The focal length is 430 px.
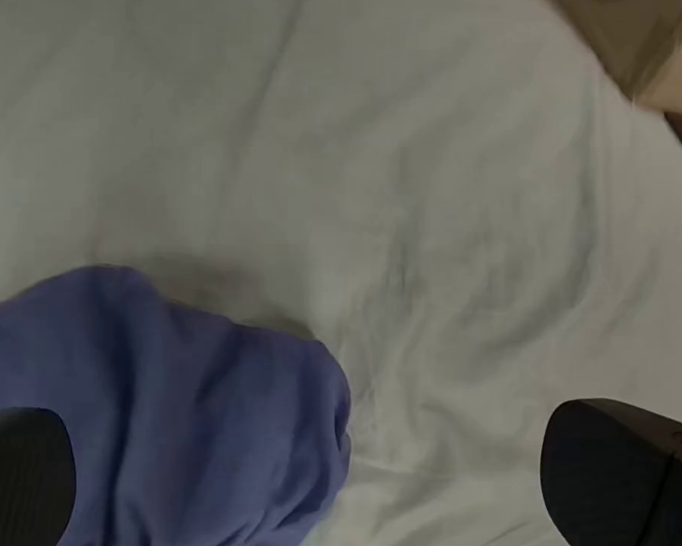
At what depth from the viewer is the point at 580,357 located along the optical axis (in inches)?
10.17

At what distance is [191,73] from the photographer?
0.296 m

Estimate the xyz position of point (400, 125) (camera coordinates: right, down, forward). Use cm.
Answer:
(4.6, -11.0, 30.8)

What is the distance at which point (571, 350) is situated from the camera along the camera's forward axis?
0.851 feet

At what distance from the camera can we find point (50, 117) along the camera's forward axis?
25.8cm

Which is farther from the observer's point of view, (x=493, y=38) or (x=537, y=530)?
(x=493, y=38)

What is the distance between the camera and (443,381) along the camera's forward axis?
0.782ft

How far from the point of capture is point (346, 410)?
0.697ft

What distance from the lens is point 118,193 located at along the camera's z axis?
0.807 ft

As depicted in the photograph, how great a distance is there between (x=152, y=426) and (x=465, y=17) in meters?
0.460

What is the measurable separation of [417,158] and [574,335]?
0.543 feet

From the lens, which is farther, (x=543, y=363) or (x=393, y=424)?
(x=543, y=363)

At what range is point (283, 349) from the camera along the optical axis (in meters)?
0.212

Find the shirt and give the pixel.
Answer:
[135, 401]

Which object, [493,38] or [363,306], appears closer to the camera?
[363,306]

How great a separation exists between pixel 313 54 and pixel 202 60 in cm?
9.3

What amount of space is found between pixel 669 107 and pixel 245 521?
1.896ft

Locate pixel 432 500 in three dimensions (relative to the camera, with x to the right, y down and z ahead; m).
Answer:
(0.050, 0.123, 0.212)
